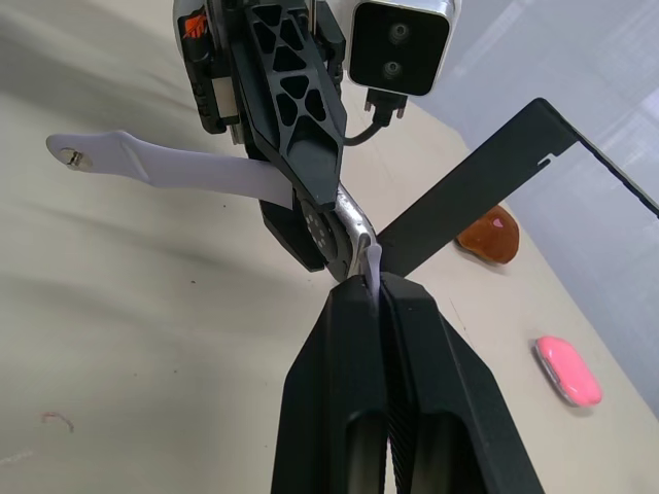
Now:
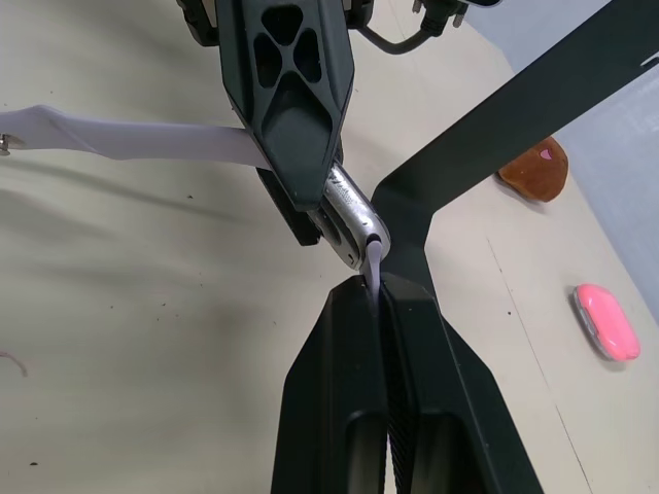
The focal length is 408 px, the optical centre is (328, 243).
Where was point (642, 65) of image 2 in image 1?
[538, 164]
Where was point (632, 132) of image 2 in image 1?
[577, 196]
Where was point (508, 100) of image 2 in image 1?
[446, 189]
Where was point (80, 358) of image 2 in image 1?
[113, 416]
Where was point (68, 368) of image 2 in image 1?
[104, 424]
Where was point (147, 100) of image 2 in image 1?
[156, 201]
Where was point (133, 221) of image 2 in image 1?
[149, 302]
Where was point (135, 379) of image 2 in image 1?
[156, 432]
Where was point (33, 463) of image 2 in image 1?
out of view
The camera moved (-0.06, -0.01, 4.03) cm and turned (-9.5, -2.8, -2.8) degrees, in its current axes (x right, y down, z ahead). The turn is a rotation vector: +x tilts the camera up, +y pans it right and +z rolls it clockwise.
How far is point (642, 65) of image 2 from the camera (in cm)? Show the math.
Same point in image 1: (538, 164)
Lens distortion: small
Without the rotation = (538, 164) rotated by (9.5, 2.8, 2.8) degrees = (580, 99)
Parallax in x = 580 - 642 = -62 px
Pixels from centre = 580 - 328 = 252 px
Depth = (focal length * move right - pixels from centre * move ahead) / parallax = (408 * (-0.06) - 252 * 4.03) / (-62) = (-24.48 - 1015.56) / (-62) = -1040.04 / (-62) = 16.8 cm
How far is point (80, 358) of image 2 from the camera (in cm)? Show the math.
Same point in image 1: (113, 416)
Lens distortion: small
Without the rotation = (113, 416) rotated by (9.5, 2.8, 2.8) degrees = (142, 329)
Parallax in x = 142 - 80 = 62 px
Pixels from centre = 142 - 328 = -186 px
Depth = (focal length * move right - pixels from centre * move ahead) / parallax = (408 * (-0.06) - (-186) * 4.03) / 62 = (-24.48 - (-749.58)) / 62 = 725.1 / 62 = 11.7 cm
